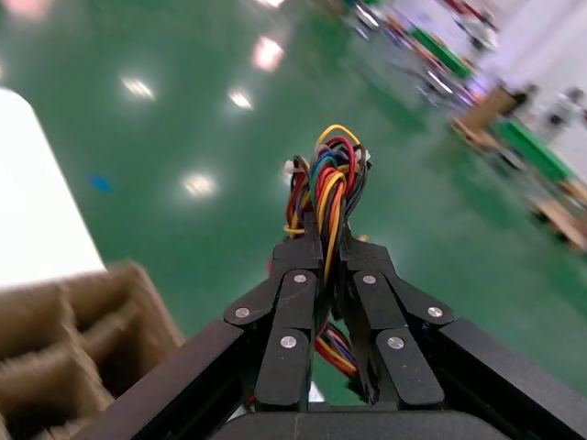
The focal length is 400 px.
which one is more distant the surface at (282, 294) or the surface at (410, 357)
The surface at (282, 294).

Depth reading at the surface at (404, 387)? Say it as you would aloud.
Seventy-four millimetres.

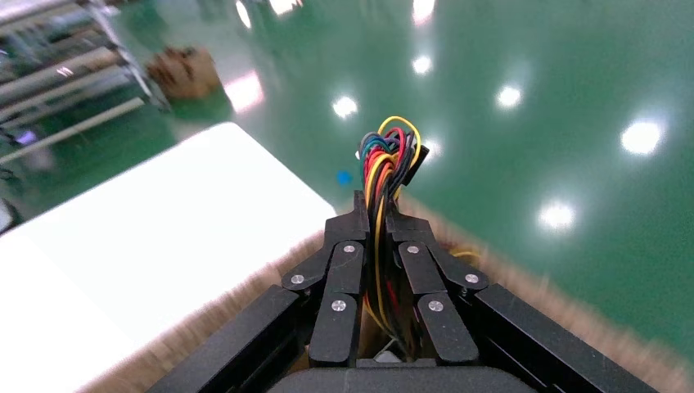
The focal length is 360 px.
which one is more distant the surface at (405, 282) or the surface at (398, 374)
The surface at (405, 282).

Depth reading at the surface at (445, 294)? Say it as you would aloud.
Ninety-two millimetres.

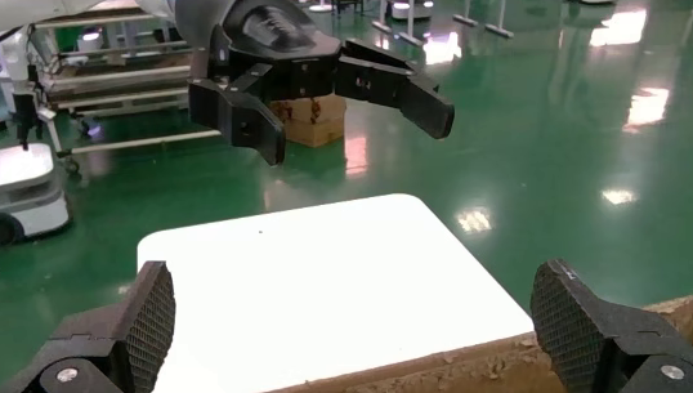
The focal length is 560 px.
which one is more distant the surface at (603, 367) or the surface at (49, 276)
The surface at (49, 276).

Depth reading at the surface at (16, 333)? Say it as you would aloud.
One thousand eight hundred fourteen millimetres.

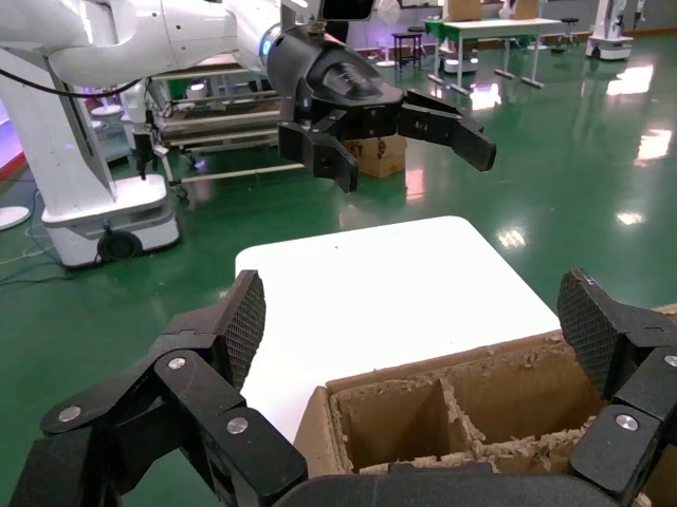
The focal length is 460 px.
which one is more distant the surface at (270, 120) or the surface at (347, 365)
The surface at (270, 120).

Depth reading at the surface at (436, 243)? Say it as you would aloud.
One thousand one hundred two millimetres.

